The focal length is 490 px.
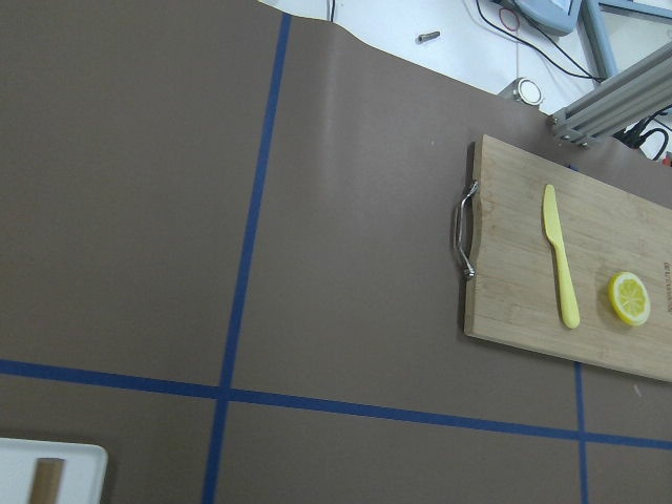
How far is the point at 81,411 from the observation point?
0.368m

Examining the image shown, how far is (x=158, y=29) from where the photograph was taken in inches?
18.34

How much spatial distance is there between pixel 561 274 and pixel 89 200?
1.624 ft

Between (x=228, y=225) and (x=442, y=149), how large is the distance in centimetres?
26.8

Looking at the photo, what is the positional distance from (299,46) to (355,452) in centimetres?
41.4

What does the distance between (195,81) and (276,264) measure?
19.2cm

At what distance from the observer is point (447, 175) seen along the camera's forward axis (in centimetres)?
55.9

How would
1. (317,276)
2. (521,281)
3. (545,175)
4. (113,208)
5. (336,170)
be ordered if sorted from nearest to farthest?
(113,208) → (317,276) → (336,170) → (521,281) → (545,175)

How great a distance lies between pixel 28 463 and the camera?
34.7 centimetres

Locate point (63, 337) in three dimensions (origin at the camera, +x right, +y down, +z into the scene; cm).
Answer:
(-21.0, 6.4, 37.6)

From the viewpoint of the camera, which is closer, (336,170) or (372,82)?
(336,170)

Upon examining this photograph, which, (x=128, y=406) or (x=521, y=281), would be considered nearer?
(x=128, y=406)

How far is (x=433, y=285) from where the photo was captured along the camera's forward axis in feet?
1.693

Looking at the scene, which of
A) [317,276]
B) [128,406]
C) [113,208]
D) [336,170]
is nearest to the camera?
[128,406]

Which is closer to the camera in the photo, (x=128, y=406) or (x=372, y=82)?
(x=128, y=406)

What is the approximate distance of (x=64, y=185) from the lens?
0.401 meters

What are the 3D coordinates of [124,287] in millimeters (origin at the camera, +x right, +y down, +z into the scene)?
(-174, 27, 401)

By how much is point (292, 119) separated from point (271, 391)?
0.879 ft

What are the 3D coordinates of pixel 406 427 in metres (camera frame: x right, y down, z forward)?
(0.067, 0.165, 0.466)

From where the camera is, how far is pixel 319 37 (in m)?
0.536

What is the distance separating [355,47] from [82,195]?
331mm

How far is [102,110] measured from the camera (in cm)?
42.8

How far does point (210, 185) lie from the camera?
0.449 m
